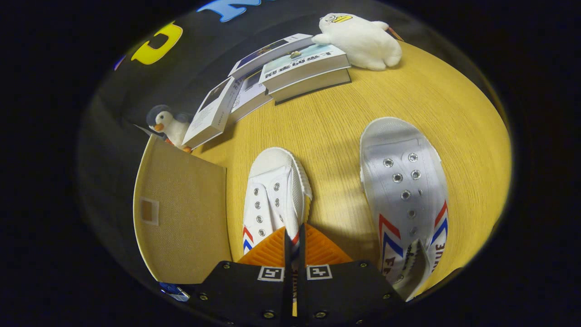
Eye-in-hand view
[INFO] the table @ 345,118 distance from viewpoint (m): 0.198
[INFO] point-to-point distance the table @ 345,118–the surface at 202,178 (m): 0.257
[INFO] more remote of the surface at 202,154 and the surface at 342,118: surface at 202,154
